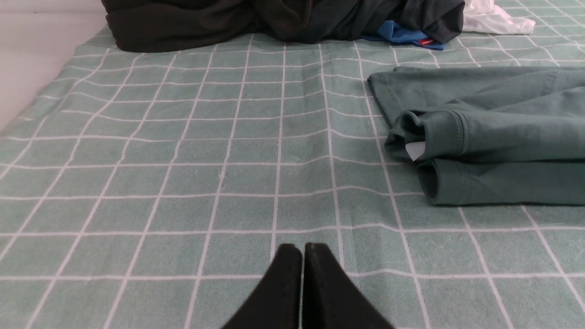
The camera is separated from the spot at pixel (336, 48) by 0.552 m.
The spot at pixel (358, 85) lies at roughly 0.472 m from the camera.
With the spot at pixel (91, 220) set to zero depth, the spot at pixel (543, 18) sits at 0.300 m.
The spot at pixel (562, 63) sits 0.492 m from the camera.
